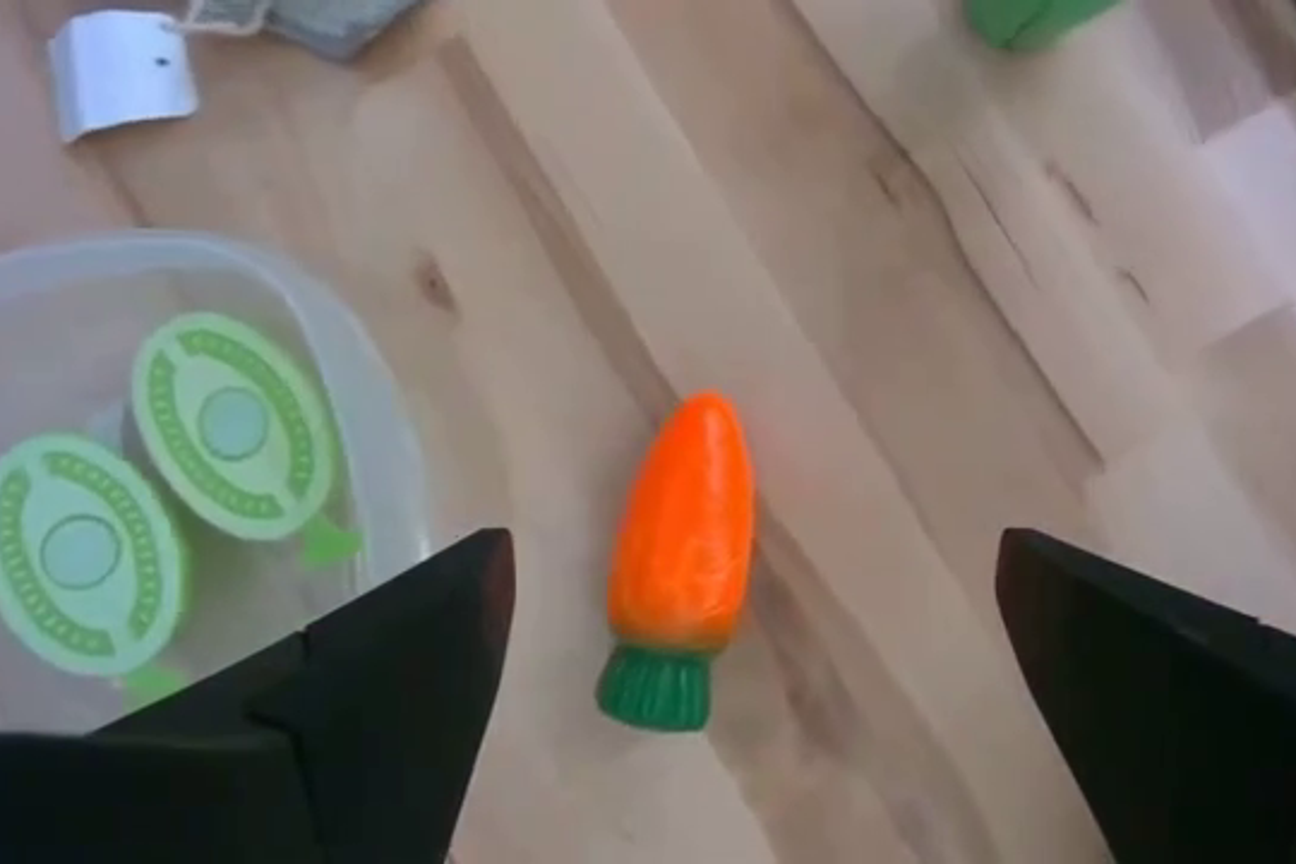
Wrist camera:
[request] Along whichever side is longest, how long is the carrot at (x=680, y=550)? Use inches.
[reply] About 3.9 inches
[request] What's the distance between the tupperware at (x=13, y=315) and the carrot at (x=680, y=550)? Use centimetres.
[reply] About 19.3 centimetres
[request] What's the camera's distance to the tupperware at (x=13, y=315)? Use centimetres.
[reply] About 21.2 centimetres
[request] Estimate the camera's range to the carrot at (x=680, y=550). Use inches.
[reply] About 8.7 inches
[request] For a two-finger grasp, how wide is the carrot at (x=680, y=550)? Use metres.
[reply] About 0.040 metres
